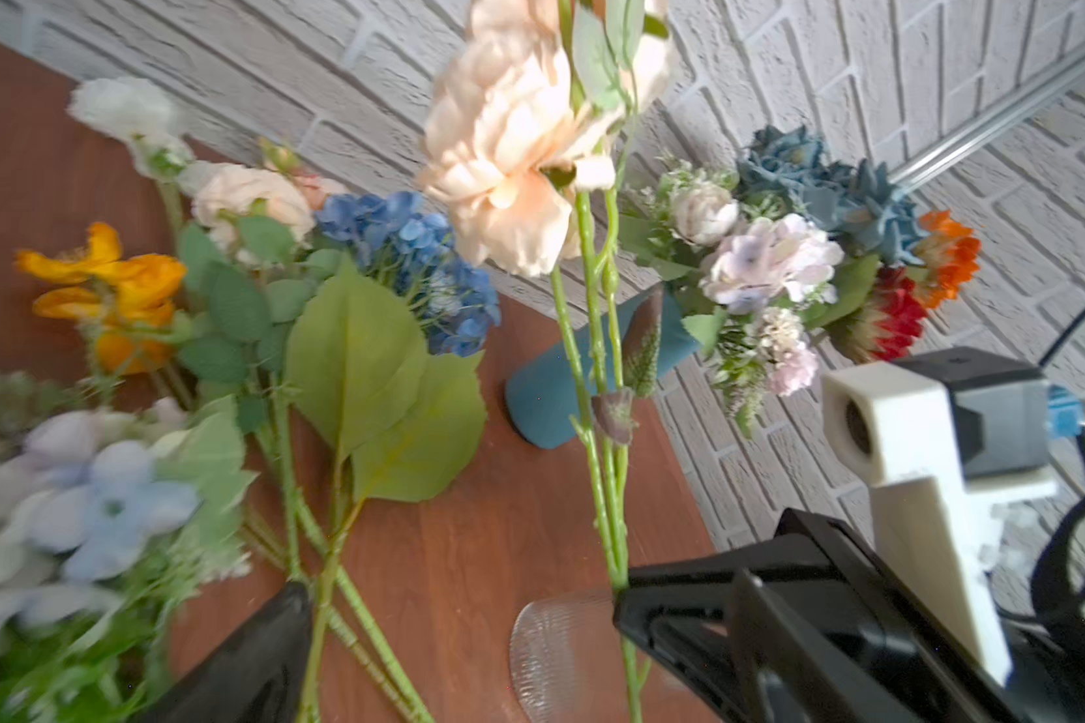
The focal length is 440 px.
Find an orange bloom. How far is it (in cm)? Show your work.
Pixel: (947, 251)
Endpoints: (940, 304), (950, 217)
Span in the image = √((950 − 940)² + (304 − 217)²) = 88 px
Real span ≈ 7.7 cm
Distance from the camera = focal length × real span ÷ span in the image = 440 × 7.7 ÷ 88 = 38.5 cm
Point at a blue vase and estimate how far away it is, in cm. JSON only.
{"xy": [539, 387], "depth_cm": 48.0}
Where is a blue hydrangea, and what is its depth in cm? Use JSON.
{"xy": [400, 240], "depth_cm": 36.6}
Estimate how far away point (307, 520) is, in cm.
27.8
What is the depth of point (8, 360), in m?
0.225
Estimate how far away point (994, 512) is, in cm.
12.8
